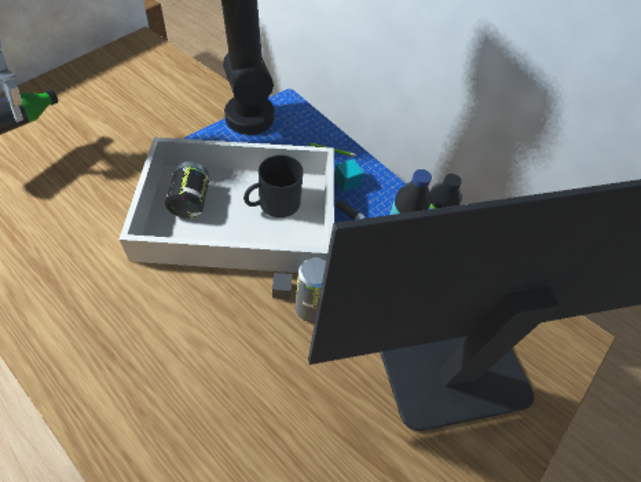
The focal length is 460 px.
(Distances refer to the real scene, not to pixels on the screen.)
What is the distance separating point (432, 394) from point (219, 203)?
0.530 meters

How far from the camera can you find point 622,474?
148.1 cm

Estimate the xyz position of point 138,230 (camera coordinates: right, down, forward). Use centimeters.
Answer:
(-34.8, -2.0, 85.2)

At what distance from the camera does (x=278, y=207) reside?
0.904 m

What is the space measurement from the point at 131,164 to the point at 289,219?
0.381m

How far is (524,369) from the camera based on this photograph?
81.1 cm

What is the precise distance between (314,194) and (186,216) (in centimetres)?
27.0

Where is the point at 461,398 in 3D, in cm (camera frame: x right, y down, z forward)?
(21.8, 24.5, 76.3)

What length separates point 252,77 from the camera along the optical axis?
93.9 centimetres

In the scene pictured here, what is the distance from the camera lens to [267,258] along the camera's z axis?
829 millimetres

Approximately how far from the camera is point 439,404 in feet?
2.477

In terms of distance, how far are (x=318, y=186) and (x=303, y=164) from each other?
0.058 m

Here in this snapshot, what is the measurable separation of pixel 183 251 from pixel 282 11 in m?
0.939

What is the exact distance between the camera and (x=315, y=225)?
0.931 meters

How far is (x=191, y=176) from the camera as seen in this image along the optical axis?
879mm

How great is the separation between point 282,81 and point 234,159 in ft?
2.437

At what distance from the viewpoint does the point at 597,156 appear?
1048mm

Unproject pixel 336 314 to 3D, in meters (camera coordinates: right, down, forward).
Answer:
(0.016, 0.078, 0.505)
